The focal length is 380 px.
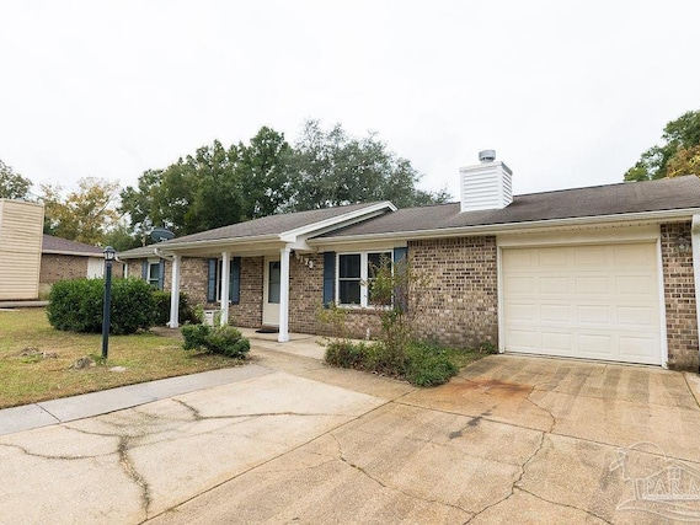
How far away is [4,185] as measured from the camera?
1284 inches

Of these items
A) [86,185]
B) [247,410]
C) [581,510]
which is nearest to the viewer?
[581,510]

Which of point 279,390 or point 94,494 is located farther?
point 279,390

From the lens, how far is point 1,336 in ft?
29.1

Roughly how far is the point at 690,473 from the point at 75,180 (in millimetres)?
43019

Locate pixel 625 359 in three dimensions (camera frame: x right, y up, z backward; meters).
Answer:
(4.73, -1.66, -6.44)

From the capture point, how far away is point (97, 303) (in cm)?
930

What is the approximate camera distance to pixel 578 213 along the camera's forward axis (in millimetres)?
6651

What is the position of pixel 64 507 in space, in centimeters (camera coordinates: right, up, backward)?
(-176, -151, -236)

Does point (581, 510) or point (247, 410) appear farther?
point (247, 410)

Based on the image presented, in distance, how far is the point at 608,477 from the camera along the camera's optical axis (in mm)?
2713

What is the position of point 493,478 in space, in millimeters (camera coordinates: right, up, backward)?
(1042, -1565, -2726)

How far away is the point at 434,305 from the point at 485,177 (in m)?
3.37

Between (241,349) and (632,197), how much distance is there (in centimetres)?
786

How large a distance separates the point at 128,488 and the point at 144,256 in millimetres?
14750

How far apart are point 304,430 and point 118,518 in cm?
171

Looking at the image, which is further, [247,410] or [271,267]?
[271,267]

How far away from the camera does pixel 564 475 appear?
276cm

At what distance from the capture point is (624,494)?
2491mm

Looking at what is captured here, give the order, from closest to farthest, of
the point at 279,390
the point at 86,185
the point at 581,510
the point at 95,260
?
the point at 581,510, the point at 279,390, the point at 95,260, the point at 86,185

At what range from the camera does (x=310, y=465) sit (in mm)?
2950

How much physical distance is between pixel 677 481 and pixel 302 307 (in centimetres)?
856

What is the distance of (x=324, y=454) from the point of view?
10.4 ft
